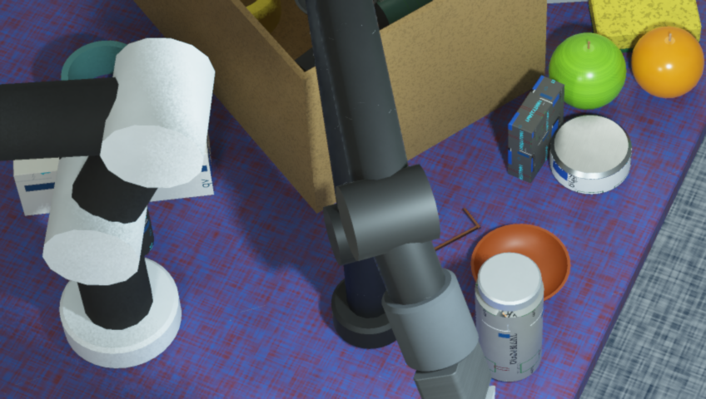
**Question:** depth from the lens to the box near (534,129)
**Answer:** Approx. 7.5ft.

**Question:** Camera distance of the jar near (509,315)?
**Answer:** Approx. 6.9ft.

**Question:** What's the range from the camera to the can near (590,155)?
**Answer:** Approx. 7.6ft.

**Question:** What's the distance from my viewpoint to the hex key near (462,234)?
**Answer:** Approx. 7.6ft.

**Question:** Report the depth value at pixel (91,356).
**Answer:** Approx. 7.3ft.

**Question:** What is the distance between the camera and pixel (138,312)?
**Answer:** Approx. 7.3ft.

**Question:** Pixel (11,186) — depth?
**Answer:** Approx. 7.8ft.

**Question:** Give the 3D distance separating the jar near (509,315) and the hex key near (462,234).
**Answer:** Approx. 0.7ft.

